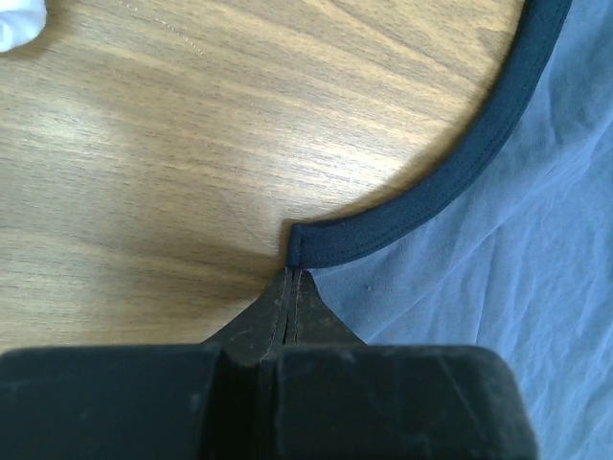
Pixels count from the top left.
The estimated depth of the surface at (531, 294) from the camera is 21.0 centimetres.
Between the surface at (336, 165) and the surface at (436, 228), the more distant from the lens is the surface at (436, 228).
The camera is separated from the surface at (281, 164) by 13.7 centimetres.
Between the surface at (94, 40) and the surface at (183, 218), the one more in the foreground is the surface at (94, 40).
